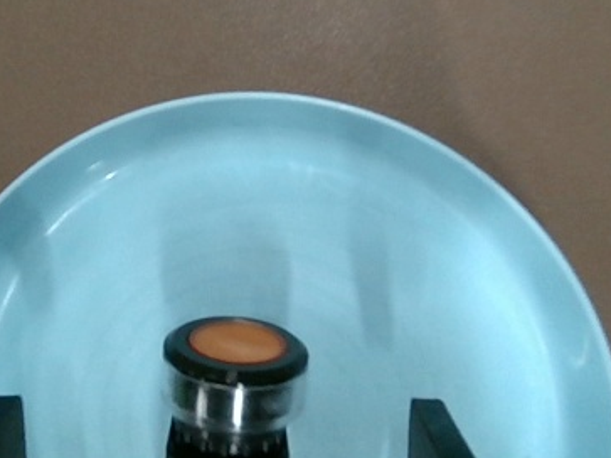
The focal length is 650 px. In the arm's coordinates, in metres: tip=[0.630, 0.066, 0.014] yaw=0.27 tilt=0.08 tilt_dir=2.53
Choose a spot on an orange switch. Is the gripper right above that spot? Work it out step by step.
Orange switch: at (233, 401)
Spot straight below the gripper: (216, 434)
Offset right in the image ~ 0.005 m
Offset up in the image ~ 0.015 m
Image right, in the arm's axes = (cos(yaw), sin(yaw)) = (cos(0.27), sin(0.27)) = (0.964, 0.267)
Image up, in the arm's axes = (-sin(yaw), cos(yaw)) = (-0.267, 0.964)
Move = offset right * image right + offset up * image up = 0.005 * (0.964, 0.267) + 0.015 * (-0.267, 0.964) = (0.001, 0.016) m
Target = tip + move = (0.630, 0.066) + (0.001, 0.016) = (0.631, 0.082) m
Length of the move = sqrt(0.001**2 + 0.016**2) = 0.016 m
Lined up (within 0.02 m)? 0.016 < 0.02, so yes
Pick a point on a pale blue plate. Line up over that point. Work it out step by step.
Pale blue plate: at (137, 214)
Spot straight below the gripper: (216, 434)
Offset right in the image ~ -0.023 m
Offset up in the image ~ 0.055 m
Image right, in the arm's axes = (cos(yaw), sin(yaw)) = (cos(0.27), sin(0.27)) = (0.964, 0.267)
Image up, in the arm's axes = (-sin(yaw), cos(yaw)) = (-0.267, 0.964)
Move = offset right * image right + offset up * image up = -0.023 * (0.964, 0.267) + 0.055 * (-0.267, 0.964) = (-0.037, 0.047) m
Target = tip + move = (0.630, 0.066) + (-0.037, 0.047) = (0.593, 0.113) m
Length of the move = sqrt((-0.037)**2 + 0.047**2) = 0.060 m
Lined up to begin with (within 0.02 m)? 0.060 >= 0.02, so no
